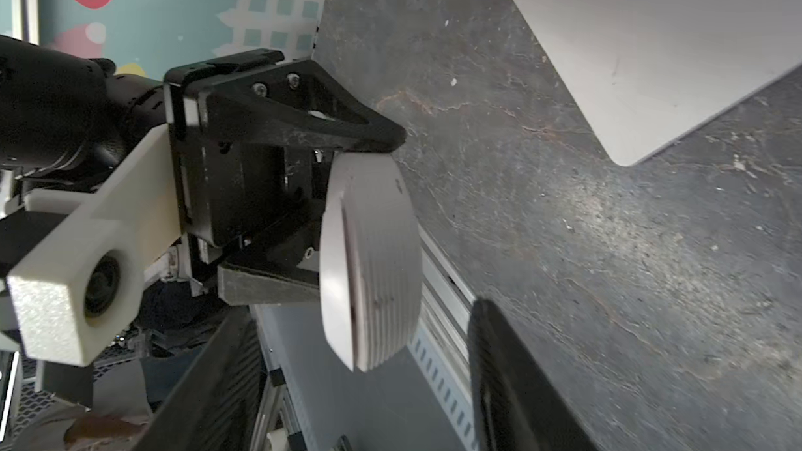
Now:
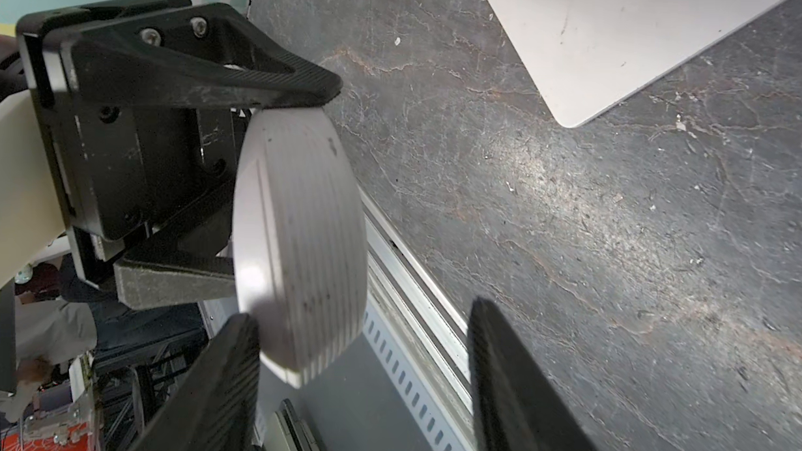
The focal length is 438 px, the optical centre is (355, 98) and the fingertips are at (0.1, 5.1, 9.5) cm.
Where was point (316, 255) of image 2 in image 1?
[385, 267]
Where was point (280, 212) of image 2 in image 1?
[359, 231]
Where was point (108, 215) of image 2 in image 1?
[217, 226]
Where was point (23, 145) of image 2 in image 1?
[161, 166]
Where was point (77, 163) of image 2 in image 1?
[199, 183]
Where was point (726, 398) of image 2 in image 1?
out of view
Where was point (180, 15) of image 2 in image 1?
[280, 71]
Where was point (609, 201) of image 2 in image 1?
[669, 240]
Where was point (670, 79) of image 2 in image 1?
[725, 119]
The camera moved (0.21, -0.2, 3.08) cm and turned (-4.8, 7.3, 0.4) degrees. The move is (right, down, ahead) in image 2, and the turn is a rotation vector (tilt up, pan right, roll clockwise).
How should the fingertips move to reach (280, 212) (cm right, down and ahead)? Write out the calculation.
Match in image 1: (359, 231)
Lens distortion: small
Corrected for the turn = (359, 231) rotated by (4.8, -7.3, -0.4) degrees = (304, 193)
Shift in x = 304 - 280 = 24 px
Pixels from centre = 304 - 355 = -51 px
Depth = (focal length * move right - pixels from centre * move ahead) / shift = (438 * 0.21 - (-51) * 3.08) / 24 = (91.98 - (-157.08)) / 24 = 249.06 / 24 = 10.4 cm
Right of the camera ~ -1.8 cm
Down from the camera ~ 2.5 cm
Offset = (right, down, depth) - fingertips = (-1.8, 2.5, 10.4) - (0.1, 5.1, 9.5) = (-1.9, -2.6, 0.9) cm
Between the fingers? no
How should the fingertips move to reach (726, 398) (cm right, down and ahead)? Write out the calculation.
Match in image 1: out of view, so can't triangulate
Depth by eye ~ 23.1 cm
Right of the camera ~ 19.7 cm
Down from the camera ~ 14.8 cm
Offset = (right, down, depth) - fingertips = (19.7, 14.8, 23.1) - (0.1, 5.1, 9.5) = (19.6, 9.7, 13.6) cm
Between the fingers? no
